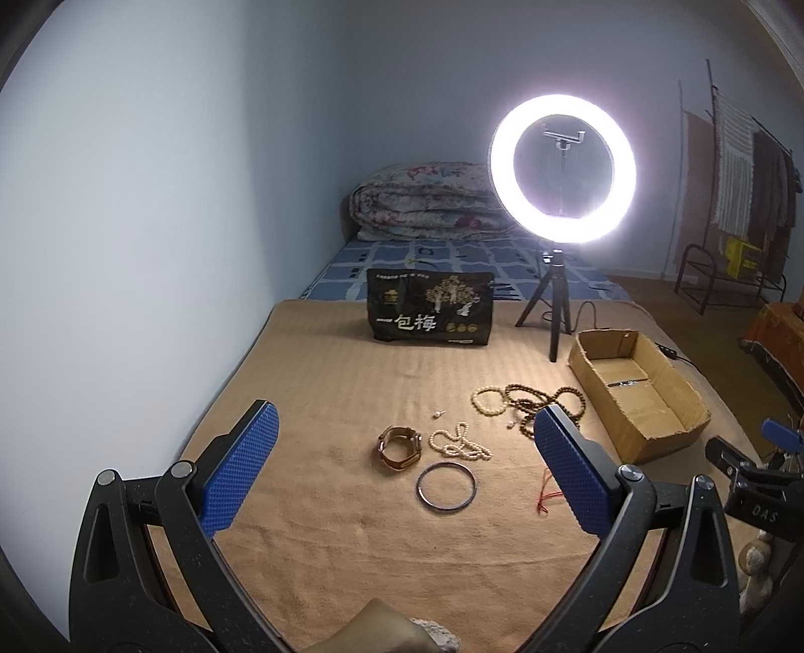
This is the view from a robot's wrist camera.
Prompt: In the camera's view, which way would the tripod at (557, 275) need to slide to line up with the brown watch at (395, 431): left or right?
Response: left

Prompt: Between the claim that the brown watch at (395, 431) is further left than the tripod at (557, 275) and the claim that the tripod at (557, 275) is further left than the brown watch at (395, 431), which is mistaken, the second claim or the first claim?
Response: the second claim

